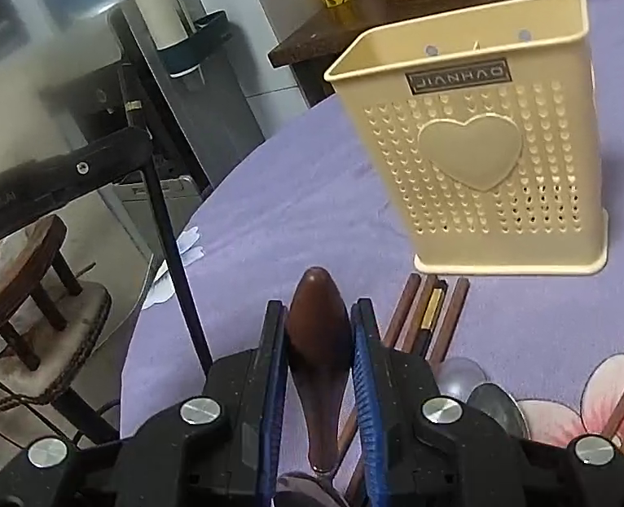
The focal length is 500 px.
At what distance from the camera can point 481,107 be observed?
22.9 centimetres

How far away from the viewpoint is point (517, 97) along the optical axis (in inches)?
8.47

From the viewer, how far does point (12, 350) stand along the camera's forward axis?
655 mm

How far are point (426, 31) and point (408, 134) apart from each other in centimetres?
7.2

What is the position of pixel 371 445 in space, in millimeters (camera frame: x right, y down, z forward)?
(10, 32, 79)

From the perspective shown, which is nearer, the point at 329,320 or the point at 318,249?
the point at 329,320

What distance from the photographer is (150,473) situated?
66 millimetres

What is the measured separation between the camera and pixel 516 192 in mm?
259

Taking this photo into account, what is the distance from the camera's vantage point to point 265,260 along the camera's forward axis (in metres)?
0.43

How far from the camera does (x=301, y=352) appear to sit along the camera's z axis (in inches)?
4.38

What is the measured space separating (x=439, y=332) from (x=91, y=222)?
1.14m

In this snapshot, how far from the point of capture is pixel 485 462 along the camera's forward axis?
0.07 meters

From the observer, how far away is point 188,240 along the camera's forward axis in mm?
505

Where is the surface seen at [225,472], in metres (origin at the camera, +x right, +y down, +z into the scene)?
(-0.013, 0.034, 0.072)

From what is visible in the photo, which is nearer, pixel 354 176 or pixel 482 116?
pixel 482 116

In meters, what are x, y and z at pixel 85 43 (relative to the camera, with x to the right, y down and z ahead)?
(-0.489, -0.433, 0.922)

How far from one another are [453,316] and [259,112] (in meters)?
1.05

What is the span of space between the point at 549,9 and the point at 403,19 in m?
0.69

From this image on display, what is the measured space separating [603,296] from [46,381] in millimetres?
687

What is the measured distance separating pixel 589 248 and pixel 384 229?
0.17 meters

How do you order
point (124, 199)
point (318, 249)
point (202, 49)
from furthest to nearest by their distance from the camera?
point (124, 199) → point (202, 49) → point (318, 249)

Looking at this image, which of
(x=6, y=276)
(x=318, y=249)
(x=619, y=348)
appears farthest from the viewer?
(x=6, y=276)

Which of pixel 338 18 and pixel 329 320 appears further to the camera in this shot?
pixel 338 18
